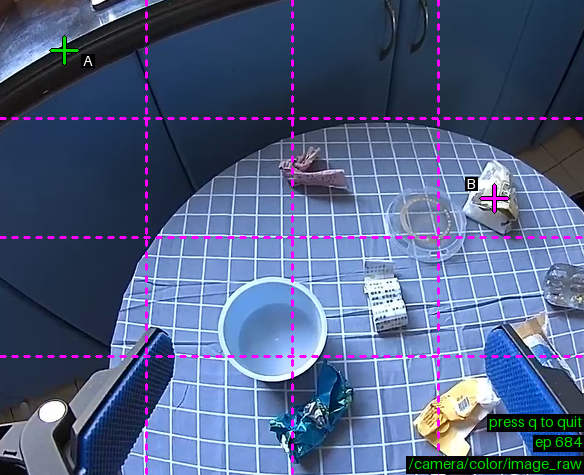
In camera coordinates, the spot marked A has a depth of 0.321 meters.
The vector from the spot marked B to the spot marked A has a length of 0.491 meters.
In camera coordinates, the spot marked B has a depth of 0.360 meters.
